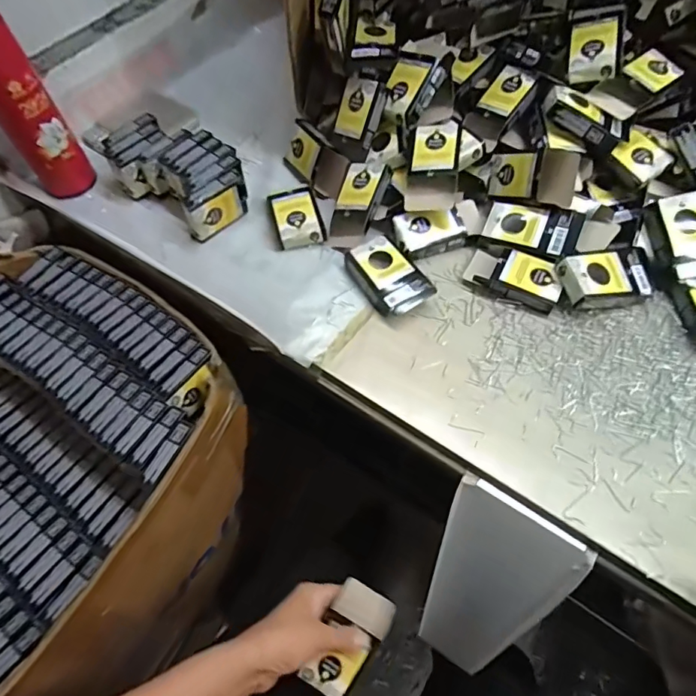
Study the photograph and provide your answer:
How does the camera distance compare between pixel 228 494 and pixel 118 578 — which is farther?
pixel 228 494

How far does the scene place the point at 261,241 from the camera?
1.925ft

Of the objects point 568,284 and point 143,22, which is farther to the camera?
point 143,22

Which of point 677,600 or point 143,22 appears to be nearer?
point 677,600

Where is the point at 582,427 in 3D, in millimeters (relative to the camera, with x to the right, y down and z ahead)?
(211, 71, 447)

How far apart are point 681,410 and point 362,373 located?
0.292 meters

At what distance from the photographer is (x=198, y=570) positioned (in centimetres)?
67.7

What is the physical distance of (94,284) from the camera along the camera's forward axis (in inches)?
23.95

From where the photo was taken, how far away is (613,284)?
49.9cm

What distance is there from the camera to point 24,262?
2.062 feet

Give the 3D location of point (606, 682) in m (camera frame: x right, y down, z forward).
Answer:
(0.446, 0.579, 0.861)

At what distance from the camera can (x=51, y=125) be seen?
0.582 metres

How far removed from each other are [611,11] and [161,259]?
0.578 meters

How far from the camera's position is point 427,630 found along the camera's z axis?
1.499ft

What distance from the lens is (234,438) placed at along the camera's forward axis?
591mm

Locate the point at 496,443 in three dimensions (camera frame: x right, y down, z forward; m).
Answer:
(0.133, 0.085, 0.445)

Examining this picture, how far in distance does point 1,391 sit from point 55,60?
1.395 feet

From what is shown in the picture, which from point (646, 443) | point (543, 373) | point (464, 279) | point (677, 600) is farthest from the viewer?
point (464, 279)

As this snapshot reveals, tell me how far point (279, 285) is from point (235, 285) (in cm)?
5.0

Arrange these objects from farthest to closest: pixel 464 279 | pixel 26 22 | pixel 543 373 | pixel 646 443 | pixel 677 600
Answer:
pixel 26 22 → pixel 464 279 → pixel 543 373 → pixel 646 443 → pixel 677 600

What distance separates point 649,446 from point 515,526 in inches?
5.40

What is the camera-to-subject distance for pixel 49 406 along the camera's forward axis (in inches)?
22.88

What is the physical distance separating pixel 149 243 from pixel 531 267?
0.434 meters
